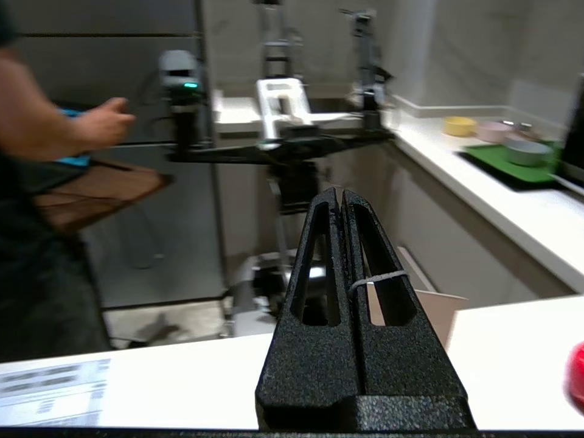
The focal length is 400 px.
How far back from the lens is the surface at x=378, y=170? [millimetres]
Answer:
In camera coordinates, the surface at x=378, y=170 has a depth of 1661 millimetres.
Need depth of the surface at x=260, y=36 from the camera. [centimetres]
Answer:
Looking through the camera, the surface at x=260, y=36 is about 181.8 centimetres away.
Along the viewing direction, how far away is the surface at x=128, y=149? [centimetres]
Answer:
The distance from the camera to the surface at x=128, y=149 is 147.0 centimetres.
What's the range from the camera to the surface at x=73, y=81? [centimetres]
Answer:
Measured from the camera, the surface at x=73, y=81 is 138.0 centimetres away.
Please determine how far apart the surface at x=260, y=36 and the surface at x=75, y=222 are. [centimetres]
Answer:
The direct distance between the surface at x=260, y=36 and the surface at x=75, y=222 works out to 125.8 centimetres.
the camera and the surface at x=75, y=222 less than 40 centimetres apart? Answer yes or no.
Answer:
No.
